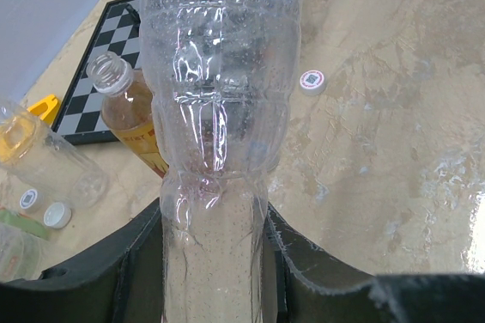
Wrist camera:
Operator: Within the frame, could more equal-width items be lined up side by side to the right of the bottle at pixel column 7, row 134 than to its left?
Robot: yes
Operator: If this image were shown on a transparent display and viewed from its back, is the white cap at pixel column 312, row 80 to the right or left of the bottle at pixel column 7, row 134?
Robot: left
